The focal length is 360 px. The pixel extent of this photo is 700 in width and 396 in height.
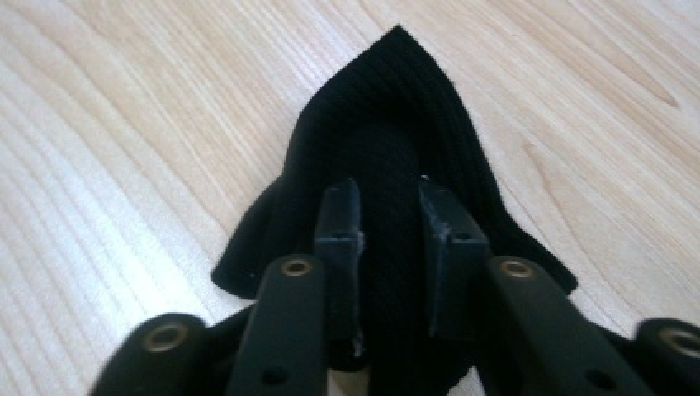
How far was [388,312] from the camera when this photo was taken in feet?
0.263

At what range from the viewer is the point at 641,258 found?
0.379 feet

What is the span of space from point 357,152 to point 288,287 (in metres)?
0.043

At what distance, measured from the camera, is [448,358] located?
85 millimetres

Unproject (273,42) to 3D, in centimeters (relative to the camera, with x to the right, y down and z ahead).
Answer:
(-2.9, -5.9, 13.5)

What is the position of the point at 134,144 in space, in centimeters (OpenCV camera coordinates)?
(-7.3, -1.8, 12.1)

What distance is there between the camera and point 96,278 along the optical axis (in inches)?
4.24

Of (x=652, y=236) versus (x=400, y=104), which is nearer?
(x=400, y=104)

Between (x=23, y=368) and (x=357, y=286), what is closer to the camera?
(x=357, y=286)

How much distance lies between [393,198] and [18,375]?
0.114m

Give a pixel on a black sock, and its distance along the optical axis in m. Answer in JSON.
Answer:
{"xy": [393, 139], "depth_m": 0.093}

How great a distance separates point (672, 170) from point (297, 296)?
0.462 ft

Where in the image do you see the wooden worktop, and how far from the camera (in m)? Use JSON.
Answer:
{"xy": [151, 124], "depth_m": 0.123}

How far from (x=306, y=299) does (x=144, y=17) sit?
0.135 meters

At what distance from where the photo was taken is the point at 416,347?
0.269 ft

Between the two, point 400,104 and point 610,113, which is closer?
point 400,104

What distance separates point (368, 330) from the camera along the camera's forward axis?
81 mm

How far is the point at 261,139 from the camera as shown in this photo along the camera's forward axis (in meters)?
0.123

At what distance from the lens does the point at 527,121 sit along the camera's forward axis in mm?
129
